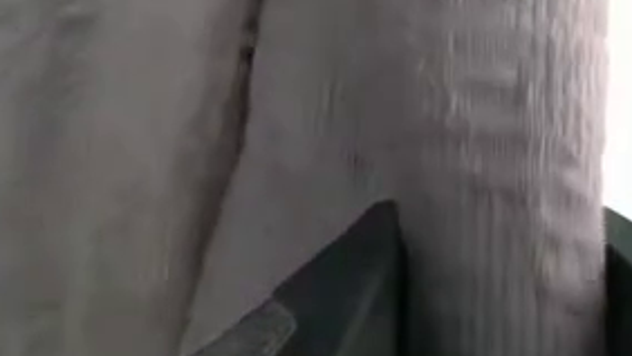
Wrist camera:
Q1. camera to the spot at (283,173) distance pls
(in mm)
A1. 130 millimeters

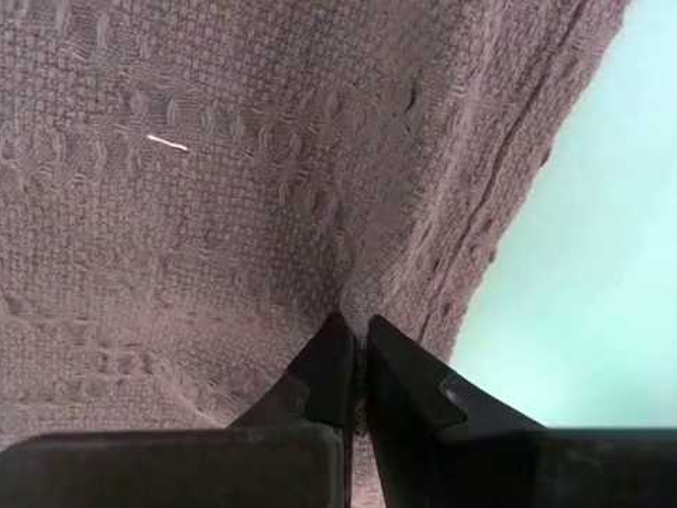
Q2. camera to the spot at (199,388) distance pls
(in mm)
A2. 134 millimeters

